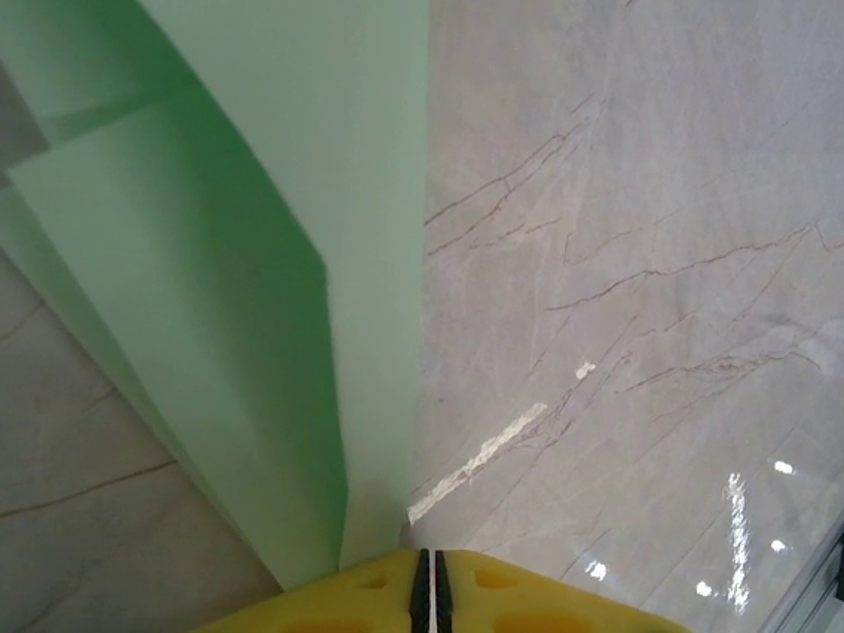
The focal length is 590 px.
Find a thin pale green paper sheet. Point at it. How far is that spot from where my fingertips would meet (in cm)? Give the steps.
Where the fingertips would meet: pixel (430, 579), depth ≈ 9.3 cm
Thin pale green paper sheet: pixel (168, 223), depth ≈ 5.7 cm
Forward = object depth - fingertip depth = 5.7 - 9.3 = -3.6 cm
Right of the fingertips ≈ -2.6 cm
Down from the fingertips ≈ -4.8 cm
Distance = sqrt(forward^2 + right^2 + down^2) = sqrt((-3.6)^2 + (-2.6)^2 + (-4.8)^2) = 6.5 cm
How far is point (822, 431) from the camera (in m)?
0.208
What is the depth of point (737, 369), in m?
0.150
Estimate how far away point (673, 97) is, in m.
0.102
